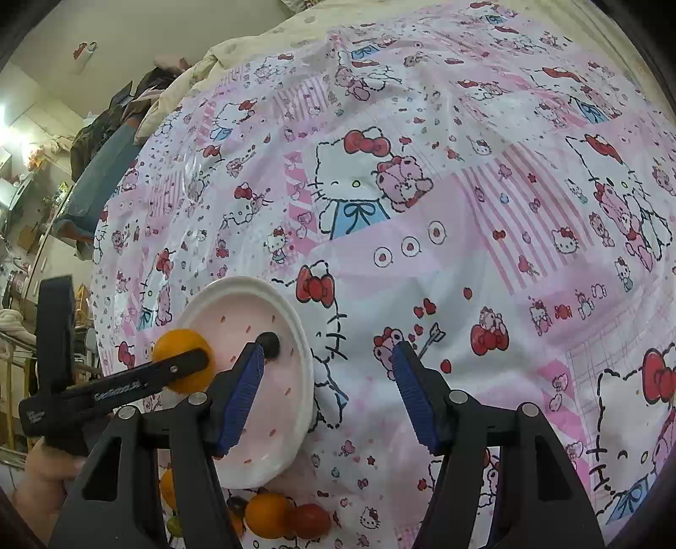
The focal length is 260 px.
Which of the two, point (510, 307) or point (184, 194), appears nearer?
point (510, 307)

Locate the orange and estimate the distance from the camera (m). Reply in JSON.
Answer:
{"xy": [180, 342], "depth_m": 0.198}

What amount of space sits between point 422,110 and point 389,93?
5.8 centimetres

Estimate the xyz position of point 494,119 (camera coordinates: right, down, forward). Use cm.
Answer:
(15.4, -14.9, 16.8)

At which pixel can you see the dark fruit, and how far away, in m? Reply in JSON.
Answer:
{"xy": [270, 342], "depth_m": 0.213}

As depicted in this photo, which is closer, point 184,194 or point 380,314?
point 380,314

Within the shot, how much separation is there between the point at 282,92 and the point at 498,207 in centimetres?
37.3

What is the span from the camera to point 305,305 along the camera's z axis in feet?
0.700

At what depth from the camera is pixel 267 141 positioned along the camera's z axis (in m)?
0.311

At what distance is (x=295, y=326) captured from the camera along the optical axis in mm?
195

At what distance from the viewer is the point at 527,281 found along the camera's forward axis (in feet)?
0.445

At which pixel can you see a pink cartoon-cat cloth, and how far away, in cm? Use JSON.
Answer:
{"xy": [422, 210], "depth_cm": 18.6}

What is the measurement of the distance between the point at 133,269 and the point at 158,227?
0.090 metres

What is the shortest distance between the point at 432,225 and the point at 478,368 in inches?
4.23

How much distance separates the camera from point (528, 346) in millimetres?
127

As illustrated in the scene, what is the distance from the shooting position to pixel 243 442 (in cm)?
19.8

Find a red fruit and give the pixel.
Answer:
(310, 522)

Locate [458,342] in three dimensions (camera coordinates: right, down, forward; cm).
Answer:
(8.8, 4.1, 15.7)

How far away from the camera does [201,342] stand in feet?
0.693

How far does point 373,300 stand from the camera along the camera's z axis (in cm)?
18.2

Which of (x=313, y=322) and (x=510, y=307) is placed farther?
(x=313, y=322)
